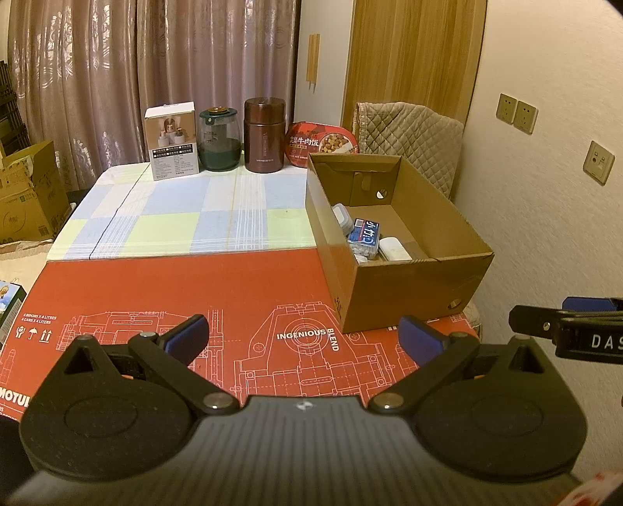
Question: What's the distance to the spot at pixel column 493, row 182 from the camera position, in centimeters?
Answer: 84

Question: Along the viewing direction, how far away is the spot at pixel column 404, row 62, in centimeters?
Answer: 74

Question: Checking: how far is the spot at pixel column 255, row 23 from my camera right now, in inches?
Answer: 46

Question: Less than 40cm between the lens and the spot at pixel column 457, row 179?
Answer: no

